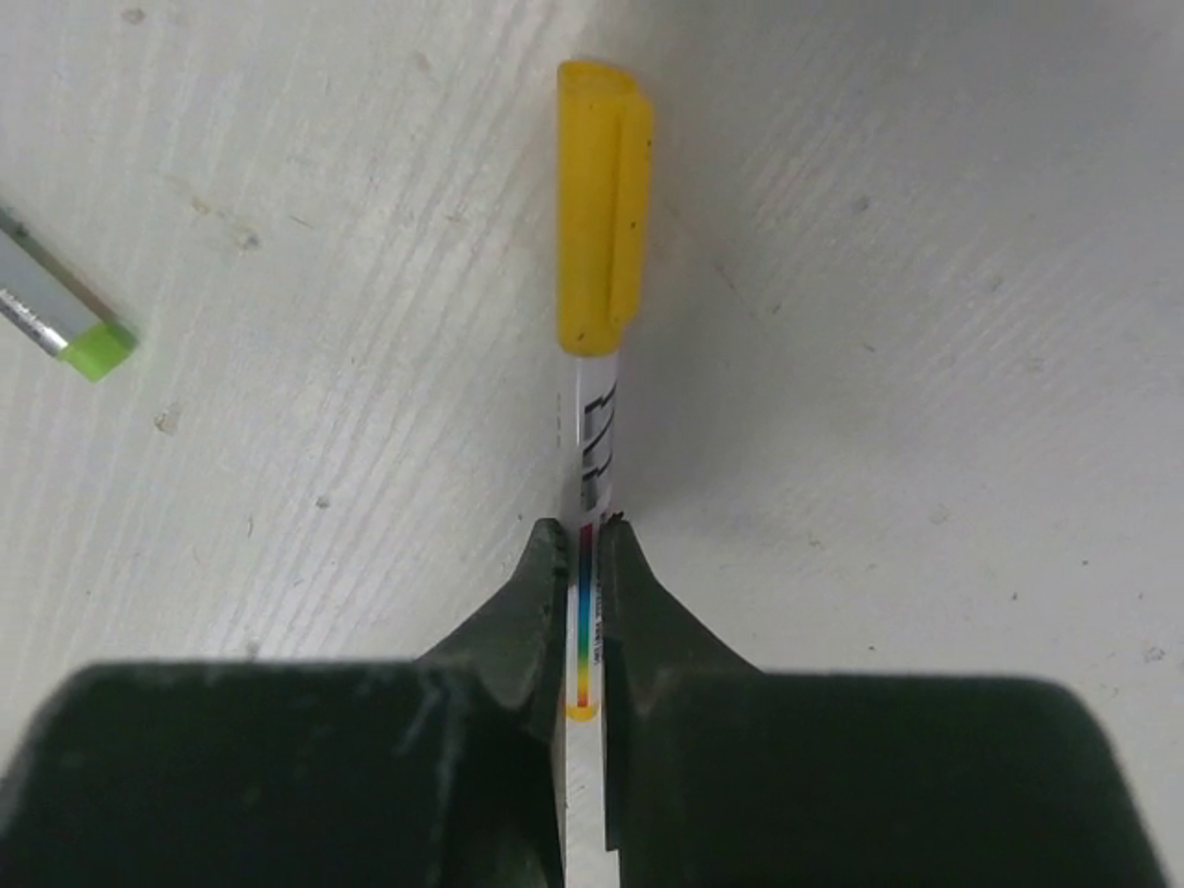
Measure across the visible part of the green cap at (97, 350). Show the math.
True size ≈ 1.1 cm
Edges: (78, 370), (121, 327)
Size in pixels = √((121 − 78)² + (370 − 327)²) = 61 px
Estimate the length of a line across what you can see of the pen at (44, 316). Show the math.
True size ≈ 1.1 cm
Edges: (29, 335), (67, 290)
Size in pixels = √((67 − 29)² + (335 − 290)²) = 59 px
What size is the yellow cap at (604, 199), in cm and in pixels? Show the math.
True size ≈ 4.4 cm
Edges: (604, 65), (604, 354)
Size in pixels = 354 − 65 = 289 px
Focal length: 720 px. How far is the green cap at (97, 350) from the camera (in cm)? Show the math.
Distance from the camera = focal length × true size ÷ size in pixels = 720 × 1.1 ÷ 61 = 13.0 cm
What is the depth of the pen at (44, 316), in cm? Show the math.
Distance from the camera = focal length × true size ÷ size in pixels = 720 × 1.1 ÷ 59 = 13.4 cm
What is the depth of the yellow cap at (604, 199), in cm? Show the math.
Distance from the camera = focal length × true size ÷ size in pixels = 720 × 4.4 ÷ 289 = 11.0 cm
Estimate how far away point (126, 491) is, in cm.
16.2
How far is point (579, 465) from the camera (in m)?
0.14
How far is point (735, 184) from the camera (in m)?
0.11
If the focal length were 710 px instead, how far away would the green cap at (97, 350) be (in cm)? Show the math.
Distance from the camera = focal length × true size ÷ size in pixels = 710 × 1.1 ÷ 61 = 12.8 cm
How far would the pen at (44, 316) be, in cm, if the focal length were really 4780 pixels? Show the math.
Distance from the camera = focal length × true size ÷ size in pixels = 4780 × 1.1 ÷ 59 = 89.1 cm
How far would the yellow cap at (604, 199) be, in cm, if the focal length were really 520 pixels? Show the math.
Distance from the camera = focal length × true size ÷ size in pixels = 520 × 4.4 ÷ 289 = 7.9 cm
